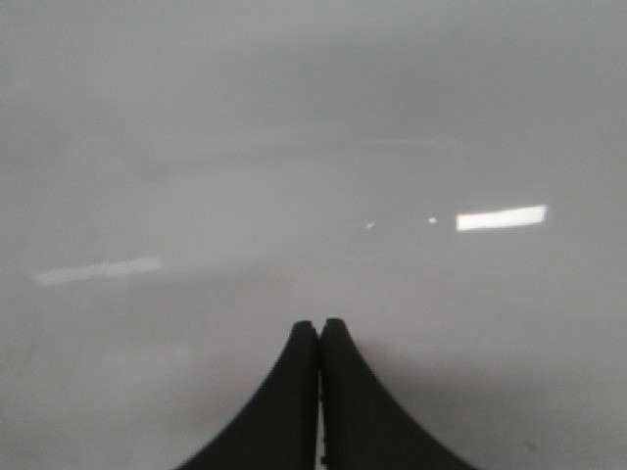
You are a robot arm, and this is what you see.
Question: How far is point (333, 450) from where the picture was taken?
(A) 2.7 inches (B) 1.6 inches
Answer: (A)

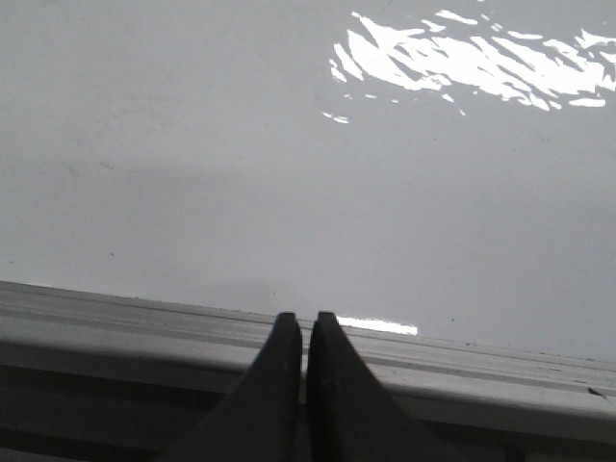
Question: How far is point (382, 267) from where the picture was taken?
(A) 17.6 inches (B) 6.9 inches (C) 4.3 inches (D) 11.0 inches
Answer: (B)

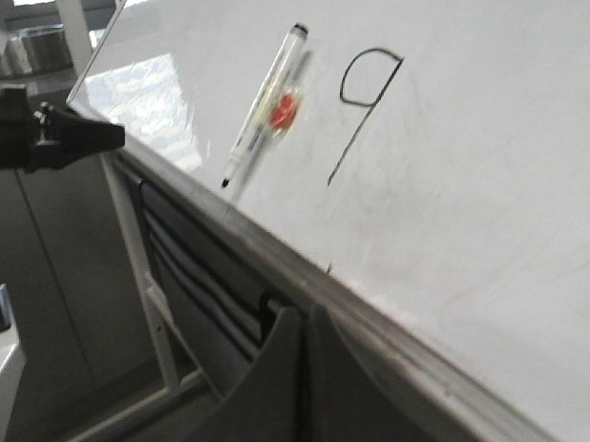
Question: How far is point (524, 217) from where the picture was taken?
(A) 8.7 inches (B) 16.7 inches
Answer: (A)

